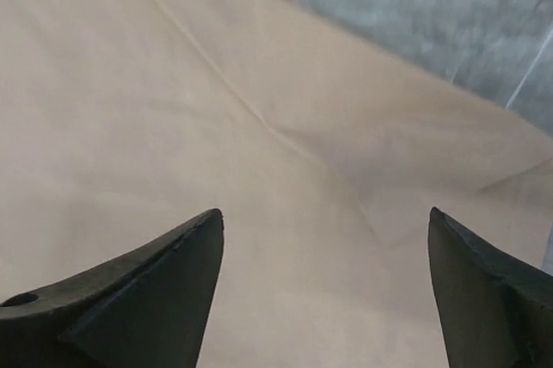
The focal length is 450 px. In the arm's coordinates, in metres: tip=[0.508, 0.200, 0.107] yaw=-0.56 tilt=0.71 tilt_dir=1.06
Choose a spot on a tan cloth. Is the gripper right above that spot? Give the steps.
Tan cloth: pixel (147, 90)
Spot straight below the gripper: (339, 171)
Error right in the picture ~ -0.101 m
Error up in the picture ~ 0.043 m
Picture right, in the arm's axes = (cos(yaw), sin(yaw)) = (cos(-0.56), sin(-0.56)) = (0.847, -0.531)
Picture up, in the arm's axes = (-sin(yaw), cos(yaw)) = (0.531, 0.847)
Move = error right * picture right + error up * picture up = -0.101 * (0.847, -0.531) + 0.043 * (0.531, 0.847) = (-0.063, 0.090) m
Goal = tip + move = (0.508, 0.200) + (-0.063, 0.090) = (0.445, 0.290) m
Distance to move = sqrt((-0.063)**2 + 0.090**2) = 0.110 m
Lined up (within 0.02 m)? 0.110 >= 0.02, so no
